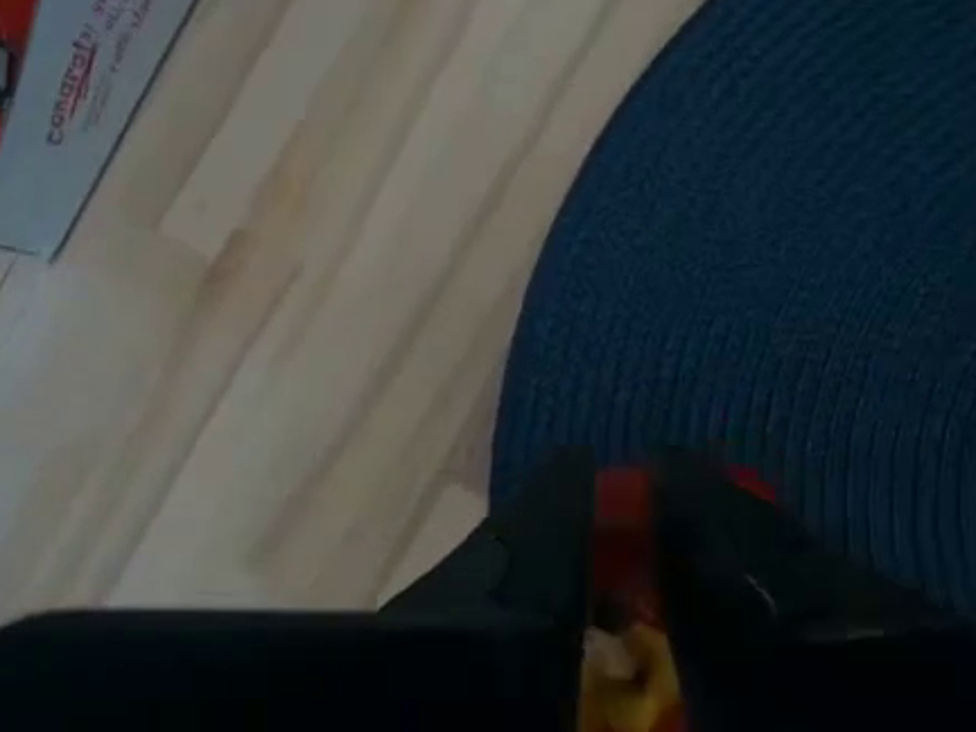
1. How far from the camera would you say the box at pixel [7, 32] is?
Around 0.183 metres.
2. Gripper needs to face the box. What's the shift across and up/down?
That's 0.151 metres to the left and 0.069 metres up.
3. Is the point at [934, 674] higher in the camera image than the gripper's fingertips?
No.
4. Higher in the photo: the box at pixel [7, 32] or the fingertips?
The box at pixel [7, 32] is higher in the photo.
